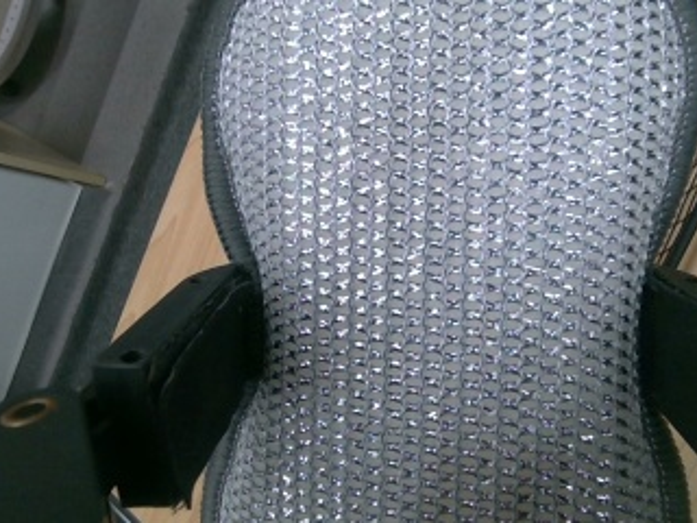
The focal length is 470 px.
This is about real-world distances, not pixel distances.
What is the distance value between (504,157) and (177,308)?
0.06m

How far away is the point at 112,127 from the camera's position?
1.22 metres

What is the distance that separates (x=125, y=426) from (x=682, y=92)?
96 mm

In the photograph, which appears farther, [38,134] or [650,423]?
[38,134]

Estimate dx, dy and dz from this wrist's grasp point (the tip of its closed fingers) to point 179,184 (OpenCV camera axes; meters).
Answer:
(-0.148, -0.066, 0.262)

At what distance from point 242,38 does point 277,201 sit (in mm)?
28

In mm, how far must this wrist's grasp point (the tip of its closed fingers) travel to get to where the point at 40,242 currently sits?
1366

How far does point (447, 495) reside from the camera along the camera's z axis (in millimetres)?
79

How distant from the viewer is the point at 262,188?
80 millimetres

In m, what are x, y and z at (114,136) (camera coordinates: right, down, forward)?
(-0.581, -0.313, 1.216)

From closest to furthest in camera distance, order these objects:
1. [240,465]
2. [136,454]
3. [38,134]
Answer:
[136,454], [240,465], [38,134]

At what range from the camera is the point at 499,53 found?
73 millimetres

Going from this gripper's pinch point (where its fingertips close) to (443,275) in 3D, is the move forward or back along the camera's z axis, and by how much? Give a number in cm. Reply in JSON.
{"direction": "back", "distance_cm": 3.5}

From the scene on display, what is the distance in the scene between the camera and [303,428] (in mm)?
83

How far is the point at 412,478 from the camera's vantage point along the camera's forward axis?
0.08 metres

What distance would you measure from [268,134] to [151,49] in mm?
1279

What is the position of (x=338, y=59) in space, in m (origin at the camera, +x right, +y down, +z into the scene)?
(-0.001, -0.032, 0.076)

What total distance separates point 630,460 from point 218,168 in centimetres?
8.6

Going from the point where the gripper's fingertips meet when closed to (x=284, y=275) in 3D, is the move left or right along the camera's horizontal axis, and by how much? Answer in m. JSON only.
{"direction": "left", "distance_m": 0.030}

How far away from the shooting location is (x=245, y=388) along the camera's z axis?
85 millimetres

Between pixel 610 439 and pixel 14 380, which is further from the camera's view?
pixel 14 380

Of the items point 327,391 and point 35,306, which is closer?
point 327,391

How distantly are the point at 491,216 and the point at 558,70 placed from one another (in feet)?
0.08

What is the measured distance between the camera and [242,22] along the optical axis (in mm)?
79

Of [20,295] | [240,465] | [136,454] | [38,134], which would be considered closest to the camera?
[136,454]

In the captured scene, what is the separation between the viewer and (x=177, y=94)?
1167 millimetres

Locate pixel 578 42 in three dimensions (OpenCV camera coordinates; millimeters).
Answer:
(36, -35, 72)
